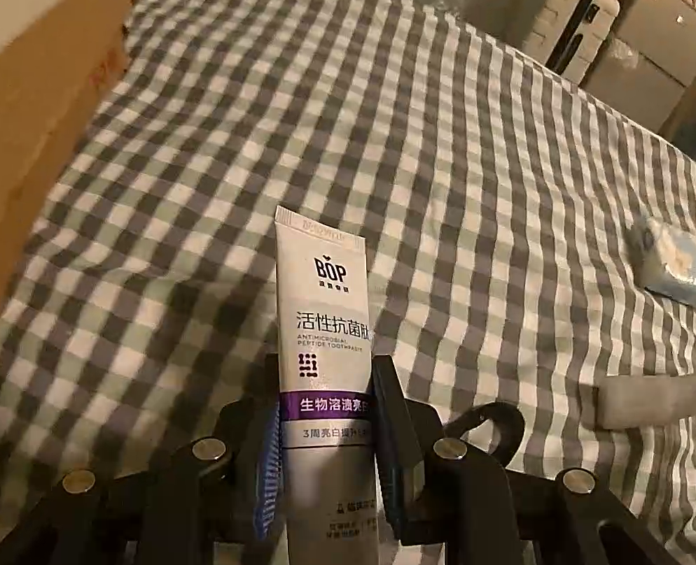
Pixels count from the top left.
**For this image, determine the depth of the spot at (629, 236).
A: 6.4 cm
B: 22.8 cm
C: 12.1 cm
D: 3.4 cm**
B

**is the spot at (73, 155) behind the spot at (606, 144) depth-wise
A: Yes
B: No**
B

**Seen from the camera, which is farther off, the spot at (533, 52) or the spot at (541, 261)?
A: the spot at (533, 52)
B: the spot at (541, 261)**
A

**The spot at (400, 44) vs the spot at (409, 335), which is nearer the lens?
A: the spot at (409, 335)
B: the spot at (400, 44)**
A

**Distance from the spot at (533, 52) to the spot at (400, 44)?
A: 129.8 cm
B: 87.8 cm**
A

